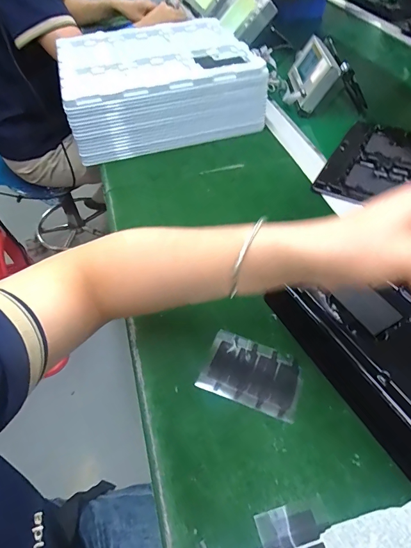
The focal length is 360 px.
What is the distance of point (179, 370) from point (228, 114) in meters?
0.454

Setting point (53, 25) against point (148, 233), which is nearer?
point (148, 233)

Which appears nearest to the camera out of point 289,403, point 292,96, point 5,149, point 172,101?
point 289,403

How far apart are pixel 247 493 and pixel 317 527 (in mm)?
55

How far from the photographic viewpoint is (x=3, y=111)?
3.234 ft

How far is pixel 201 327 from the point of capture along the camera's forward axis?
0.386 m

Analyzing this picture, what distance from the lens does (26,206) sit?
1.196 meters

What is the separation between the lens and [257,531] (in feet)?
0.885

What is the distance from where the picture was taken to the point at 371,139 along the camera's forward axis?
0.579 meters

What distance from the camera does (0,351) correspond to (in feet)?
0.737

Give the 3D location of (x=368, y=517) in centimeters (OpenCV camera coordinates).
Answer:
(12.4, 18.5, 27.3)

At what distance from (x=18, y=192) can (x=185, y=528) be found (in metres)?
1.134

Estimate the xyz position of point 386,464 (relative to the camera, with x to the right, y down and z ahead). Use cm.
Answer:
(14.9, 15.6, 29.5)

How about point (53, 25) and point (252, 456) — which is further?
point (53, 25)

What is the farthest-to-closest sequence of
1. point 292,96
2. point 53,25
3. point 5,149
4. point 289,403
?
point 5,149 → point 53,25 → point 292,96 → point 289,403

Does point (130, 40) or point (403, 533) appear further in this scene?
point (130, 40)

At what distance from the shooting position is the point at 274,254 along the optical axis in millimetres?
250

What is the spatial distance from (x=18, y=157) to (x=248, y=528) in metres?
1.154

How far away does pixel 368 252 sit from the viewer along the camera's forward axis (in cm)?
23.0

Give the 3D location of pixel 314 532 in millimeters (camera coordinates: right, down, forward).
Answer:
(81, 193, 268)

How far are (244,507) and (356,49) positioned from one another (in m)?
1.248

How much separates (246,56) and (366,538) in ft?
2.118

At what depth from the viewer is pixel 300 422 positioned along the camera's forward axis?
320 millimetres
